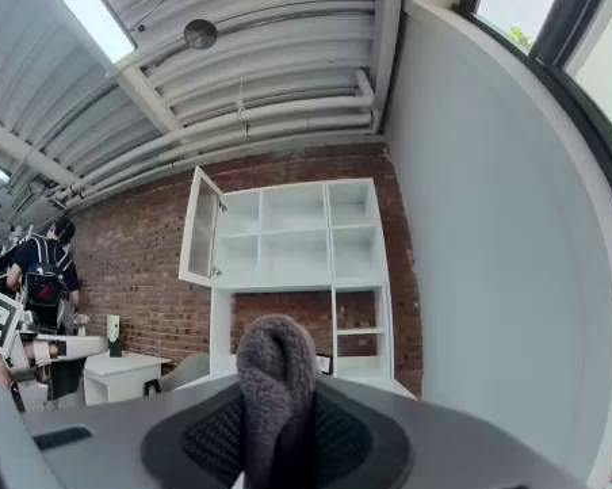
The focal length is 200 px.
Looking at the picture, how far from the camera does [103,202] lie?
6.481 feet

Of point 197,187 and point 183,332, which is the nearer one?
point 197,187

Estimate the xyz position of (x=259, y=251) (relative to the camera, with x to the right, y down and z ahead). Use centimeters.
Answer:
(-27.3, 3.7, 117.2)

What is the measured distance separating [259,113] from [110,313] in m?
2.32

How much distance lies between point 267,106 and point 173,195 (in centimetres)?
123.1

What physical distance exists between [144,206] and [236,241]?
1454 mm

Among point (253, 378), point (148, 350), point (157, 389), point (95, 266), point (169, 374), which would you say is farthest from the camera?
point (95, 266)

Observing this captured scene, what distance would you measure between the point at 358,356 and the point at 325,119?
1782 millimetres

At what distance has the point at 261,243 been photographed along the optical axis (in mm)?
1215

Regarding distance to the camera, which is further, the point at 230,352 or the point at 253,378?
the point at 230,352

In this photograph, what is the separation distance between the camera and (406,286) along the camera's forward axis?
1336mm

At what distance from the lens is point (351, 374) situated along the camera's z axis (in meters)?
1.01

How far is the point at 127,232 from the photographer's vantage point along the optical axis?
172.8 cm

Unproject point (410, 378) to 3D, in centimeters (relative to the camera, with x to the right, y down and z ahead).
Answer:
(71.8, 85.7, 111.0)

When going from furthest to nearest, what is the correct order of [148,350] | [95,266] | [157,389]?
[95,266] > [148,350] > [157,389]

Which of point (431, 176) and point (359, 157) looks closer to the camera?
point (431, 176)

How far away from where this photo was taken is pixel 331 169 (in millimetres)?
1726

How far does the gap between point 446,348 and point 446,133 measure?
3.635ft

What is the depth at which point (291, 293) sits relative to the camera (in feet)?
4.50

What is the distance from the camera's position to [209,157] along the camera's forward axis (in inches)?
72.20

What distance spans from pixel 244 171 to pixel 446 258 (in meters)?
1.71

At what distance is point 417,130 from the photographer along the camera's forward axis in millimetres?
1170

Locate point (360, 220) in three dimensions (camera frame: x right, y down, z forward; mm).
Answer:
(386, -175, 1437)
